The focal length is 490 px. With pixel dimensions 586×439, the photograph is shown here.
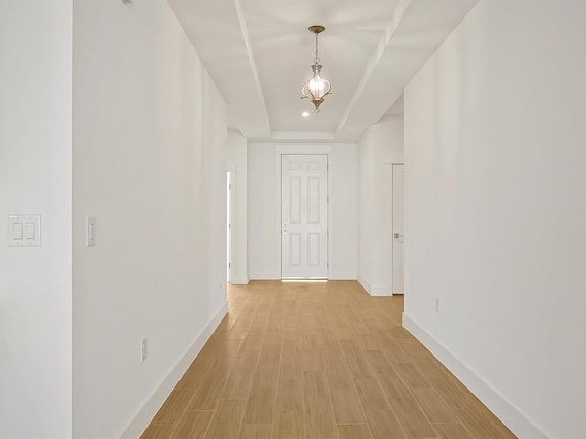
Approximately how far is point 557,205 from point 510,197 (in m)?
0.47

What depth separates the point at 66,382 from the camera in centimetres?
179

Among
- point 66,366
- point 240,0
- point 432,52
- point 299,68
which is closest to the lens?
point 66,366

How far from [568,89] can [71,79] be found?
205cm

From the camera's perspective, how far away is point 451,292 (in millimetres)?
3636

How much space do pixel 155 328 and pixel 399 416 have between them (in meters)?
1.50

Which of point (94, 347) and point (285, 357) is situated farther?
point (285, 357)

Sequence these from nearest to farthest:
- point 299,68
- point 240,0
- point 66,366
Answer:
point 66,366 → point 240,0 → point 299,68

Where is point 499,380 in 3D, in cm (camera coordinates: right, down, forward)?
(119, 93, 279)

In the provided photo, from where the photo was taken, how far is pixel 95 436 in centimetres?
198

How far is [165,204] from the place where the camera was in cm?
308

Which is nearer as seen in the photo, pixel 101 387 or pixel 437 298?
pixel 101 387

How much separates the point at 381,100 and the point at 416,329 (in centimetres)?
262

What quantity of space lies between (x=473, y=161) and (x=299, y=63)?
2276 mm

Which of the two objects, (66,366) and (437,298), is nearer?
(66,366)

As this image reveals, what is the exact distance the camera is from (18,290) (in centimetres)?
179

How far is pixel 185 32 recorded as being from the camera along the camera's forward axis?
3.52 meters

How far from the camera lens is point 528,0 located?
2.49 metres

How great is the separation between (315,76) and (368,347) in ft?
7.96

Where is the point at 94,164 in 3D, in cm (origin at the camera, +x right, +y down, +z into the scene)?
(-81, -23, 199)

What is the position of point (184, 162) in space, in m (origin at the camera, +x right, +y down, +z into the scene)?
(-0.80, -0.42, 3.58)

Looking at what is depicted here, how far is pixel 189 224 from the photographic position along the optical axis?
3.78 metres

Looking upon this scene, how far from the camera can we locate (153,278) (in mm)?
2822
